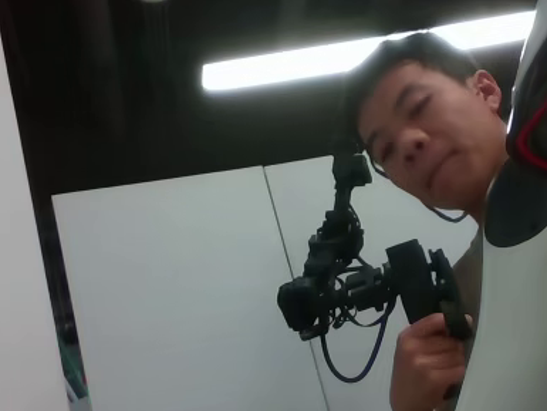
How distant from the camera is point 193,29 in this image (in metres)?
4.285

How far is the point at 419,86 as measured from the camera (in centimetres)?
97.0

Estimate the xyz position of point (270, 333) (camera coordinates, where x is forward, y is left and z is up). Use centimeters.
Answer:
(148.2, 0.5, -22.1)

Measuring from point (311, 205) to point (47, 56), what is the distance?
2845 mm

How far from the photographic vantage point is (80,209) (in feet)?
4.969

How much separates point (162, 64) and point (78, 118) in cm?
56.2

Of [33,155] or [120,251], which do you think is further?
[33,155]

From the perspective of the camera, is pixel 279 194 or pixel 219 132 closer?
pixel 279 194

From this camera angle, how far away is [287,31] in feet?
14.398

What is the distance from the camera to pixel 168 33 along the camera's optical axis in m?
4.256

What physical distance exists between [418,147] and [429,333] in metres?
0.215

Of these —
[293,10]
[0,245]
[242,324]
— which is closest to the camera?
[0,245]

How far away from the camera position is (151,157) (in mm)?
4875

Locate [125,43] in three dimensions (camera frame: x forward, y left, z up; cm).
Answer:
(428.2, 70.6, 77.5)

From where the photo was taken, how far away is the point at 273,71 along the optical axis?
4.009 metres

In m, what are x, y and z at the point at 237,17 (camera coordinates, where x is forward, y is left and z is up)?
(4.264, 0.168, 0.902)

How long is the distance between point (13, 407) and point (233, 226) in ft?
2.494

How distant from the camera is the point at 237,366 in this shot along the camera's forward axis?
56.85 inches

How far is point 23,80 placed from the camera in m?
4.271

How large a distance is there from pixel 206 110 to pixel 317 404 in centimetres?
350.3

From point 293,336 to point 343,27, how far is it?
3.137 metres

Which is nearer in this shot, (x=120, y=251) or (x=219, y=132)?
(x=120, y=251)

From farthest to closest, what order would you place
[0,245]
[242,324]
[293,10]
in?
1. [293,10]
2. [242,324]
3. [0,245]
